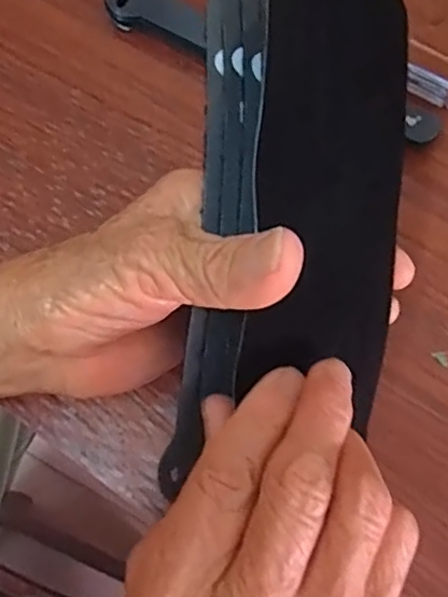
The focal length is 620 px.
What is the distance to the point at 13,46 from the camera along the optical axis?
36.7 centimetres

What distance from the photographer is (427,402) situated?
0.285m

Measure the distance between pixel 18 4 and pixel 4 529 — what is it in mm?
637

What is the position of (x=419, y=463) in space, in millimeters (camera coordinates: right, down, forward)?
(88, 74, 277)

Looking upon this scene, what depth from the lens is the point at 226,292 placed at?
0.182 meters

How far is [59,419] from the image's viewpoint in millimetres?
304

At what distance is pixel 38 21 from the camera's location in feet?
1.224

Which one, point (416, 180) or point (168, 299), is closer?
point (168, 299)

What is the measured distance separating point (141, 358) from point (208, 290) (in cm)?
5.9

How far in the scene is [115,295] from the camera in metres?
0.199

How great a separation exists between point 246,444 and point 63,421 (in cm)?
14.5

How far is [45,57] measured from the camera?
14.37 inches

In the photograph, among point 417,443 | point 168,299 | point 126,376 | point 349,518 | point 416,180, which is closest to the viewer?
point 349,518

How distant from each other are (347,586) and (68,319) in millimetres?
114

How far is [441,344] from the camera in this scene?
0.295 metres

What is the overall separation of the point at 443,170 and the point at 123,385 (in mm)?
200

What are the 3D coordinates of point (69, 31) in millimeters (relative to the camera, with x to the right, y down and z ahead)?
(-91, -158, 369)

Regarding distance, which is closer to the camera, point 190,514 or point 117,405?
point 190,514

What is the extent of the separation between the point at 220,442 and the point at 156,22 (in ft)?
0.836

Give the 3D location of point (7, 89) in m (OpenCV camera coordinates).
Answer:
(-0.122, -0.118, 0.357)

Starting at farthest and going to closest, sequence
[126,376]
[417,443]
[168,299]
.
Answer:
[417,443], [126,376], [168,299]

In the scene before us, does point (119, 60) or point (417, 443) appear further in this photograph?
point (119, 60)

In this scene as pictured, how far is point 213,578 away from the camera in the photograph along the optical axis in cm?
16.7
